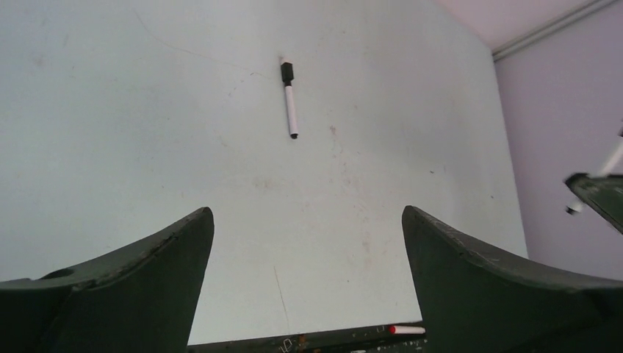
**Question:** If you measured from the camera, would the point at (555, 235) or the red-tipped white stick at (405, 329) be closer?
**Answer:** The red-tipped white stick at (405, 329).

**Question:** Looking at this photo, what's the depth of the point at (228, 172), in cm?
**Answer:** 35.1 cm.

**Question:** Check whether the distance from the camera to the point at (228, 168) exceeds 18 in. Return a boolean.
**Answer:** False

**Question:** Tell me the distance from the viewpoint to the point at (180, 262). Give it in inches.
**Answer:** 4.3 in.

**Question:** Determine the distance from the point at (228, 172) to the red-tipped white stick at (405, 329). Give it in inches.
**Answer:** 13.4 in.

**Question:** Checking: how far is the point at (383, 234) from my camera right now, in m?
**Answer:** 0.472 m.

